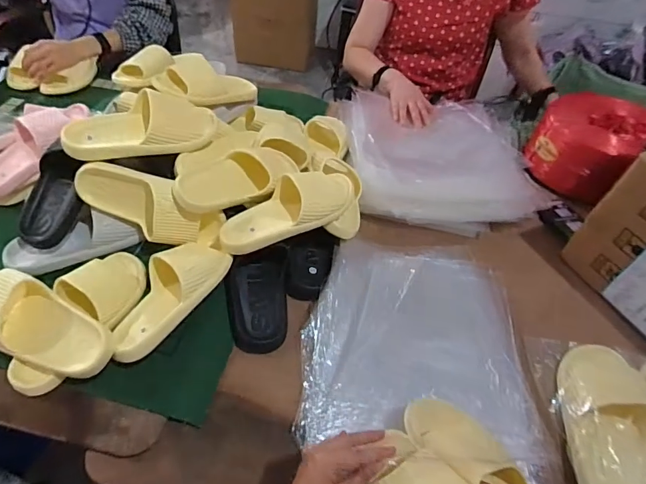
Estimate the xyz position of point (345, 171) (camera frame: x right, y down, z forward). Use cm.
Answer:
(4.1, -13.4, 80.6)

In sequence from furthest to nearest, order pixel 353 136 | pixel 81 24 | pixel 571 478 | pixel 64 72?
pixel 81 24 → pixel 64 72 → pixel 353 136 → pixel 571 478

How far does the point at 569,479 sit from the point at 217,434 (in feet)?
1.527

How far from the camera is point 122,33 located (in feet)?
3.573

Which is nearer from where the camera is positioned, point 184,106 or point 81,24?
point 184,106

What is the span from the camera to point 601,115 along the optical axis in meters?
0.888

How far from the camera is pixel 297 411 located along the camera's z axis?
1.841 ft

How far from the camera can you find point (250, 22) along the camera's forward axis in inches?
81.68

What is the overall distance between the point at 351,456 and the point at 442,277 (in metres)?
0.351

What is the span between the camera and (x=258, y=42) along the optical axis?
2.118 meters

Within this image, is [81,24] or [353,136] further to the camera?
[81,24]

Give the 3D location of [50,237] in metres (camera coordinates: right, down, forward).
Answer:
(-0.449, -0.007, 0.660)

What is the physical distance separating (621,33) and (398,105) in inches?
57.12

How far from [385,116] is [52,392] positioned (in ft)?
2.813

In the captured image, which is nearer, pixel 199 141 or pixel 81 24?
pixel 199 141

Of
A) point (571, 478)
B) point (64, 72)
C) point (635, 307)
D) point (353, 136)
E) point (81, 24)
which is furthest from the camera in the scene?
point (81, 24)

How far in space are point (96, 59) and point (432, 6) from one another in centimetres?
85.5

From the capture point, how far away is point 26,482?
0.973m

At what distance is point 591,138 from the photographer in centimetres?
86.7

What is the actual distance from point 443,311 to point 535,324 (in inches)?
6.75

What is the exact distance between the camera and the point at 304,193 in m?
0.658

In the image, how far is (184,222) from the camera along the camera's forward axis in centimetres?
67.6

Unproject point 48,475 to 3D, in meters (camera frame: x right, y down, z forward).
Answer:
(-0.698, 0.592, 0.982)
